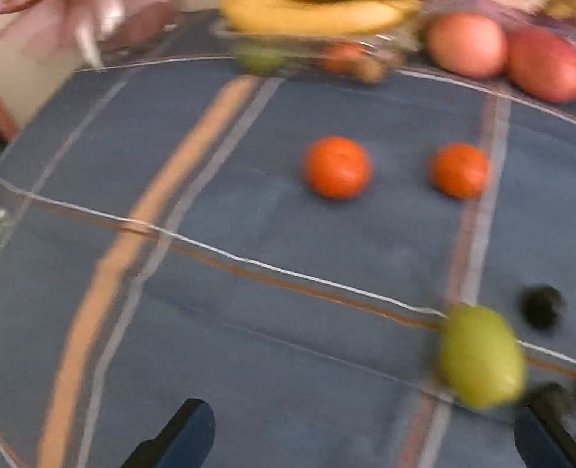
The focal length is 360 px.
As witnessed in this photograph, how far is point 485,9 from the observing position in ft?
0.908

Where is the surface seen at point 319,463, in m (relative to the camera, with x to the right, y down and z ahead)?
(0.011, 0.110, 0.149)

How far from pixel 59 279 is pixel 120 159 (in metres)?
0.120

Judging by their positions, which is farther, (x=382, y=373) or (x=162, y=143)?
(x=162, y=143)

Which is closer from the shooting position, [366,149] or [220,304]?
[220,304]

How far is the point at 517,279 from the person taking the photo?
177mm

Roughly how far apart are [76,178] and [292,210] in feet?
0.777

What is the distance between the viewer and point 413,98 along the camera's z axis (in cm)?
27.3

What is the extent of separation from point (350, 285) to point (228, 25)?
0.898 ft

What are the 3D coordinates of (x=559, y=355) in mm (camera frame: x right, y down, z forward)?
(146, 62, 147)

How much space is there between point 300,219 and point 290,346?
0.265ft

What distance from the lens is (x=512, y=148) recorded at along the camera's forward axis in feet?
0.740

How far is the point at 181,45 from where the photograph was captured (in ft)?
1.405

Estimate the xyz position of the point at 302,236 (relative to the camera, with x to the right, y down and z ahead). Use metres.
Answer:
(0.009, 0.001, 0.221)

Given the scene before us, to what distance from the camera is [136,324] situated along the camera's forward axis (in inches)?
8.36

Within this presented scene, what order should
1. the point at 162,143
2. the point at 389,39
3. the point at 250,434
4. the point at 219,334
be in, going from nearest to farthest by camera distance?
1. the point at 250,434
2. the point at 219,334
3. the point at 389,39
4. the point at 162,143

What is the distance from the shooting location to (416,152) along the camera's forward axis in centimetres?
24.1

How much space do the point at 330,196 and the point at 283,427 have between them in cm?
13.7

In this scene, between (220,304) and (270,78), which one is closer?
(220,304)

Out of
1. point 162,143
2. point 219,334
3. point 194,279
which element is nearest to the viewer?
point 219,334

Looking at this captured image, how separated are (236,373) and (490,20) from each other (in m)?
0.350

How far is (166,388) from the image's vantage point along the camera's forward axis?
0.186m

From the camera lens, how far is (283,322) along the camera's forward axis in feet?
0.633
